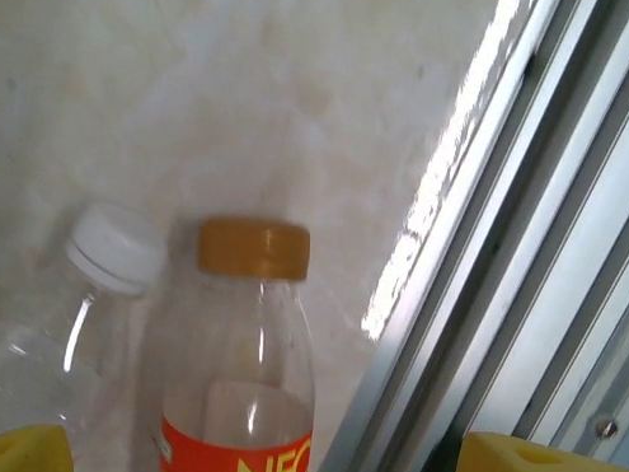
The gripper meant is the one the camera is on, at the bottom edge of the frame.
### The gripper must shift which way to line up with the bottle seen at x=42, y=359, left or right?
left

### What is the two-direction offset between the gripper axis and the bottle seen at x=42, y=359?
9.4 cm left, 5.4 cm down

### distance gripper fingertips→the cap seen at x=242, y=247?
8.2 cm

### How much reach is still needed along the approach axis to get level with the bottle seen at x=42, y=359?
10.4 cm

